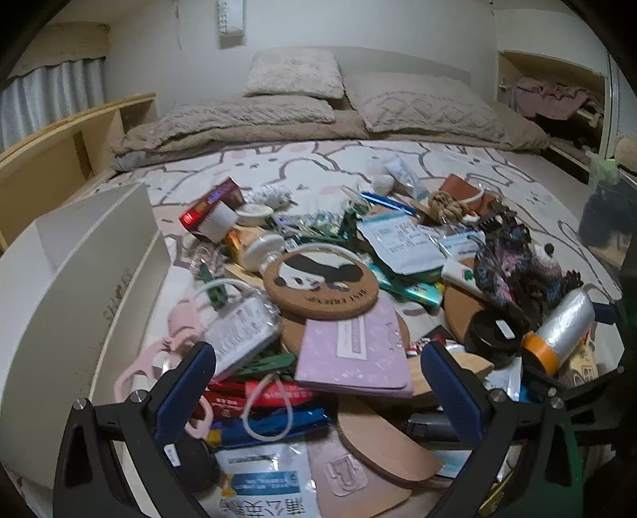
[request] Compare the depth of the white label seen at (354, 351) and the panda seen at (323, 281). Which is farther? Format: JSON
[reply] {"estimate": "panda"}
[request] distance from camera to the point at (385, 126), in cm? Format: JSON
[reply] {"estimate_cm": 70.1}
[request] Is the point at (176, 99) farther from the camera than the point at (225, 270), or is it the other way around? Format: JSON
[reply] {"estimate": "point at (176, 99)"}
